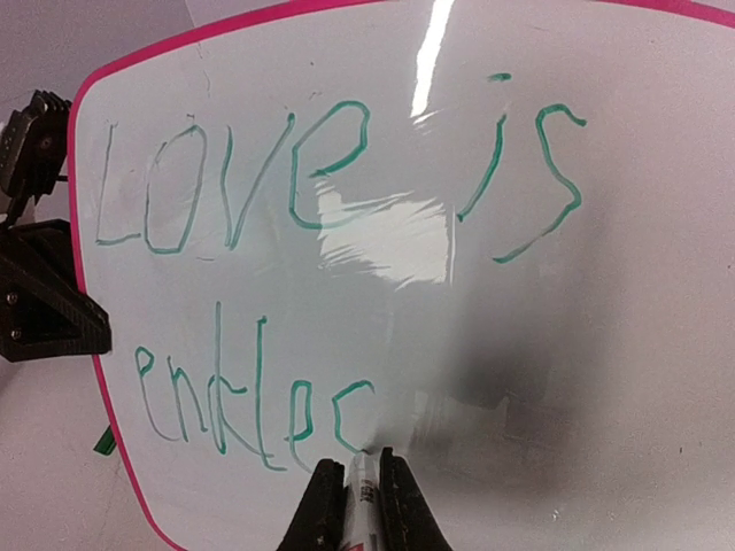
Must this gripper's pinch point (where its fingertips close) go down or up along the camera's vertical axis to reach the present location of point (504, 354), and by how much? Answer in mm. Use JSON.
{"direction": "up", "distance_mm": 28}

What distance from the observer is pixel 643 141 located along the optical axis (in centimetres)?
8.7

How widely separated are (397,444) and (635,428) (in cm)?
8.3

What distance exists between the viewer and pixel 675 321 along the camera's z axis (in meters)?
0.093

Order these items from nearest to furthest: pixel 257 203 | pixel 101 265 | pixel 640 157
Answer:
pixel 640 157, pixel 257 203, pixel 101 265

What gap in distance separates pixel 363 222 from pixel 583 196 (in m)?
0.064

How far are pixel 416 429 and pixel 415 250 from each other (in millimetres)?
60

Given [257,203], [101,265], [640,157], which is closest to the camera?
[640,157]

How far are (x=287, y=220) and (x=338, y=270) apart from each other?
0.023 m

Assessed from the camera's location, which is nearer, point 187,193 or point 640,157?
point 640,157

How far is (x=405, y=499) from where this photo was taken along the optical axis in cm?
7.0

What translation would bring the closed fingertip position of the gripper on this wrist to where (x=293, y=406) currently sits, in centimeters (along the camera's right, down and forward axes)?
(-2.6, -0.4, 4.4)

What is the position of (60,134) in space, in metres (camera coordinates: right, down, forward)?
(-0.152, -0.072, 0.153)

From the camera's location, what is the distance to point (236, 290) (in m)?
0.134

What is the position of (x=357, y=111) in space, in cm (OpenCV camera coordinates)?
(0.0, -4.8, 11.0)

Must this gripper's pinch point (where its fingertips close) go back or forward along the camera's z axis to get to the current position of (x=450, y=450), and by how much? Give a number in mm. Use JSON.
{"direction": "forward", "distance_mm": 29}

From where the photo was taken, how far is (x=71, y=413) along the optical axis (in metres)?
0.314

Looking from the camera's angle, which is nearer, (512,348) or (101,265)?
(512,348)

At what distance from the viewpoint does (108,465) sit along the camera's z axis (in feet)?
0.891

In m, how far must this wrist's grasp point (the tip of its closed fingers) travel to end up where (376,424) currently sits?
0.036

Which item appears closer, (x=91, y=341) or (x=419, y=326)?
(x=419, y=326)

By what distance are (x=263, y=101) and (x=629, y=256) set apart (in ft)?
0.399

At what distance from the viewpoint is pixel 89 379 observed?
1.124 feet

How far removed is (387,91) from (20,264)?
0.187 meters

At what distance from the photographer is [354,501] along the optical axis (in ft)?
0.246

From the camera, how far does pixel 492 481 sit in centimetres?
12.1

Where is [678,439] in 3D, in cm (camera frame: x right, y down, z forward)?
(11.1, 5.6, 9.8)
